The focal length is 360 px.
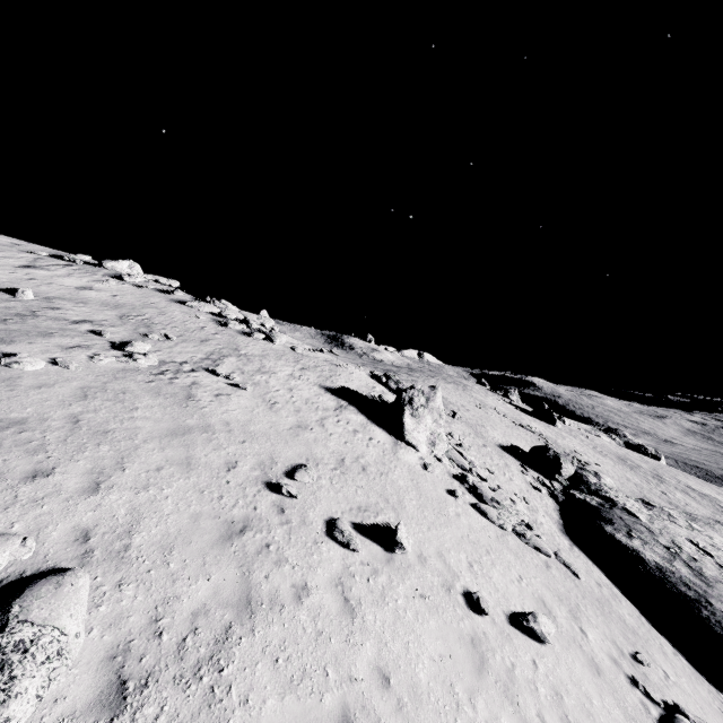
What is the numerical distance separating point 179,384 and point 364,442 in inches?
305

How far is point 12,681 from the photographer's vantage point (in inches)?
169

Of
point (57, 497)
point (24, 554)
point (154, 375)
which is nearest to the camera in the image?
point (24, 554)

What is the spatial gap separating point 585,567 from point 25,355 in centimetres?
2222

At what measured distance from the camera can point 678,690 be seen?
10188 mm

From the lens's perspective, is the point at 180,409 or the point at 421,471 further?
the point at 421,471

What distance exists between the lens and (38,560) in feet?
19.3

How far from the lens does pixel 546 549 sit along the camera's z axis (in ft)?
47.4

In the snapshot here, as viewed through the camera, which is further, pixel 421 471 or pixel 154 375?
pixel 421 471

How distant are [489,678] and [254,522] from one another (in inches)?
234

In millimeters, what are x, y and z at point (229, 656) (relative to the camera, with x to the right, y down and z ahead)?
(-2065, 4635, 5672)

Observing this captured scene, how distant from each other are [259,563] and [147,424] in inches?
225

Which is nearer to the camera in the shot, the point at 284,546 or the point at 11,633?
the point at 11,633

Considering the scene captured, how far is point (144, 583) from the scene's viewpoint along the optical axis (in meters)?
6.22

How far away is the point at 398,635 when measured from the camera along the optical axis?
24.2 feet

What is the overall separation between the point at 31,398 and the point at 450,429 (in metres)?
21.1

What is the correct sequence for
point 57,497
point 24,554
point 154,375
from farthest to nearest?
point 154,375, point 57,497, point 24,554

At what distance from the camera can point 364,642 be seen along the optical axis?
6.91 meters

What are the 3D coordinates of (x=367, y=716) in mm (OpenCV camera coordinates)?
(98, 5605, 5703)

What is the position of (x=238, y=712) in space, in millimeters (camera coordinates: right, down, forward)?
(-1715, 4908, 5059)

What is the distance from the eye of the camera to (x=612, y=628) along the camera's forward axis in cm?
1162

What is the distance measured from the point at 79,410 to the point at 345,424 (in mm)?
9550

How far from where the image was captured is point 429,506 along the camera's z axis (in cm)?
1317
